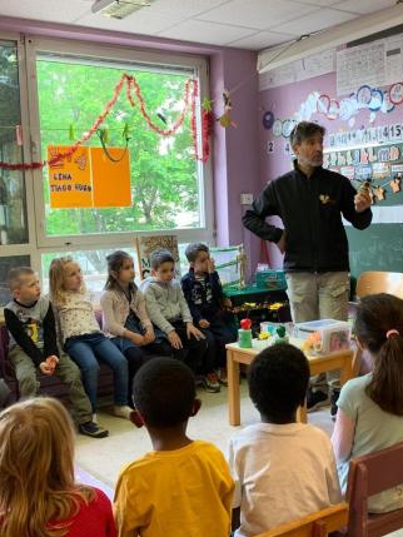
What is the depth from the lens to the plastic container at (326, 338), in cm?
333.0
